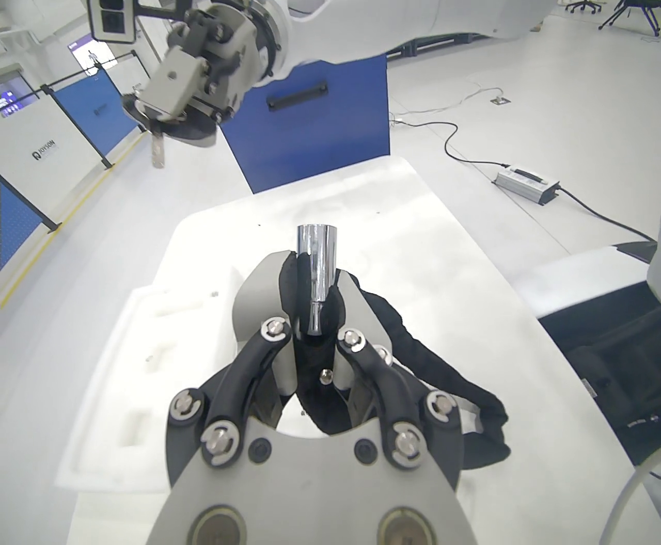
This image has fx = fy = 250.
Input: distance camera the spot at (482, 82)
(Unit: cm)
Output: I'd say 221 centimeters.
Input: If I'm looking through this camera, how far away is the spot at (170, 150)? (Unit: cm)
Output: I'd say 319 centimeters.
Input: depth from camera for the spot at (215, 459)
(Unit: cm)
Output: I'd say 5 centimeters.
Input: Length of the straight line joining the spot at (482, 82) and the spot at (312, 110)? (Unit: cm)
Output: My estimate is 273 centimeters.
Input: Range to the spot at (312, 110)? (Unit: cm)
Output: About 56 centimeters from the camera.
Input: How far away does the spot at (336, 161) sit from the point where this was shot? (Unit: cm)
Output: Approximately 66 centimeters.
